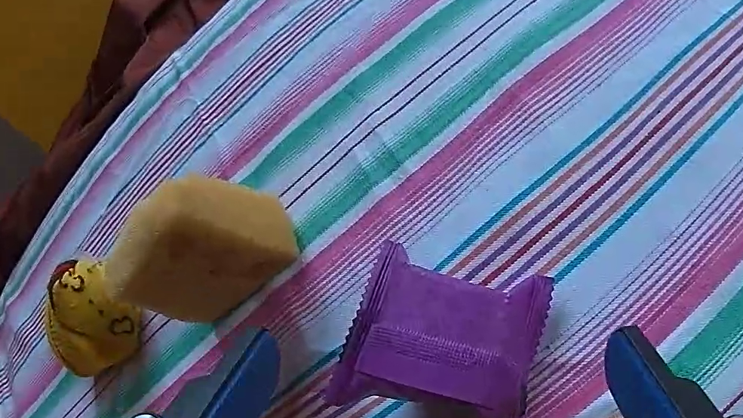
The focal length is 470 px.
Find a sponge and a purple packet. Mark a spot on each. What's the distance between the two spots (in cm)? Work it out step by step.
Sponge: pixel (201, 243), depth ~ 14.4 cm
Purple packet: pixel (428, 334), depth ~ 12.6 cm
Difference in the image plane ~ 8.1 cm
Depth difference = 14.4 - 12.6 = 1.8 cm
Straight-line distance = sqrt(difference in the image plane**2 + depth difference**2) = sqrt(8.1**2 + 1.8**2) = 8.3 cm
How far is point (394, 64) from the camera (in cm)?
21.4
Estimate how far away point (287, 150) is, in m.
0.215
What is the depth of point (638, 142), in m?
0.160
